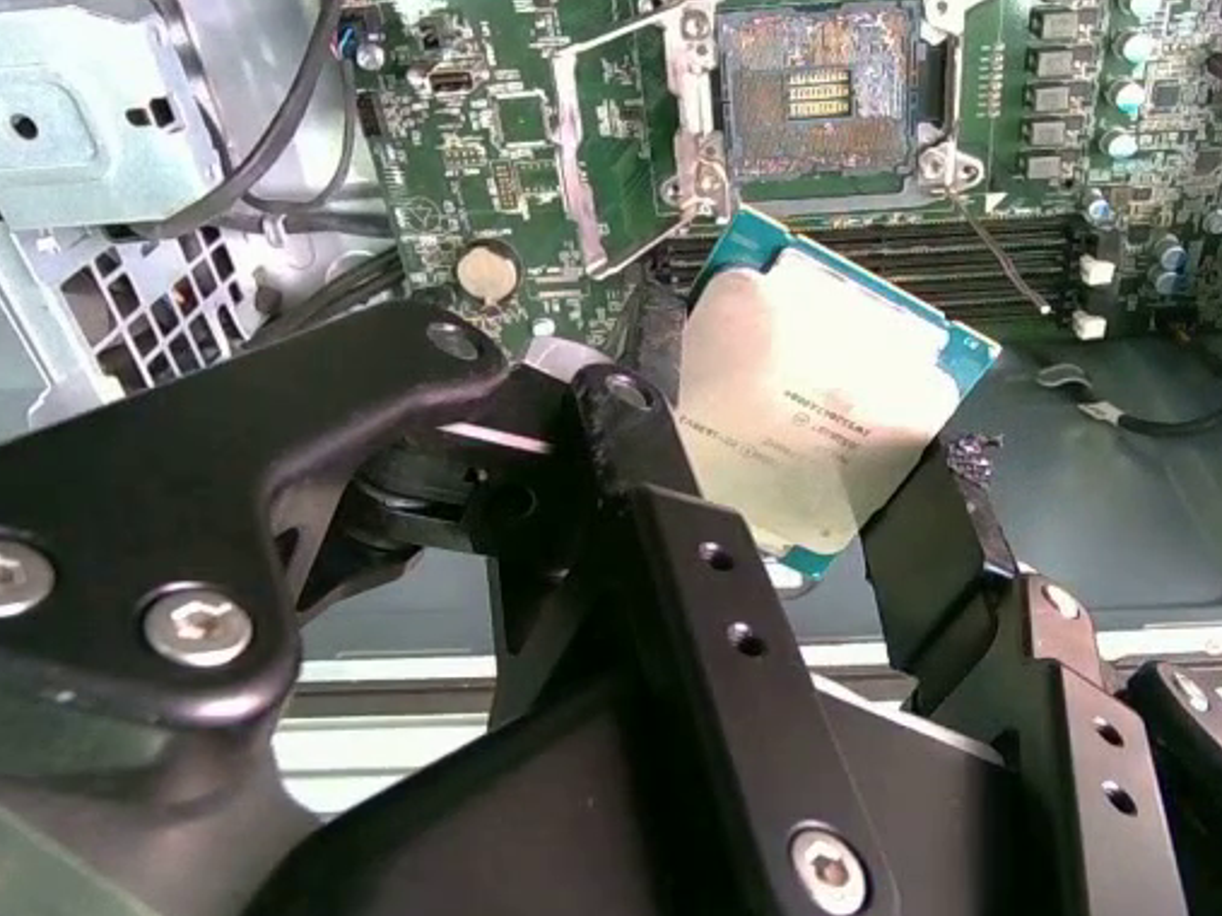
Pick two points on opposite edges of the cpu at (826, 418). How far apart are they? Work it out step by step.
True span: about 4.1 cm
Edges: (684, 337), (912, 467)
Apparent span = sqrt((912 - 684)^2 + (467 - 337)^2) = 262 px
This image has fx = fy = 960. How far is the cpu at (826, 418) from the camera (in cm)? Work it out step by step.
Distance from the camera = focal length * true span / apparent span = 960 * 4.1 / 262 = 15.0 cm
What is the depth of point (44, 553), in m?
0.061
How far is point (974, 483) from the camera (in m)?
0.143
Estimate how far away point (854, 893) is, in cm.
6.2
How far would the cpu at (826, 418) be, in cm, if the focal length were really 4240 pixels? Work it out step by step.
Distance from the camera = focal length * true span / apparent span = 4240 * 4.1 / 262 = 66.4 cm
